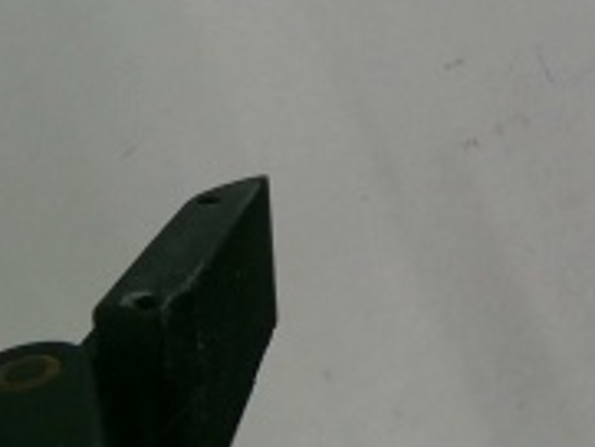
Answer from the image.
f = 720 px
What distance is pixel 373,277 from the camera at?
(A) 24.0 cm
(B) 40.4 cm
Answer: A
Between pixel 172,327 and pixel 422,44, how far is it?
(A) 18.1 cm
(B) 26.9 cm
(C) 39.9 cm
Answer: A
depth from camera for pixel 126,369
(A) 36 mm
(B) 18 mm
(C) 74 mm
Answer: C
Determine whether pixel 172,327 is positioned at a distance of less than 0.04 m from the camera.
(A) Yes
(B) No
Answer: B
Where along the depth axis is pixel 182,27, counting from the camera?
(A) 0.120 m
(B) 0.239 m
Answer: B
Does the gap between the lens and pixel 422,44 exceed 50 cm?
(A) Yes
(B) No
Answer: B
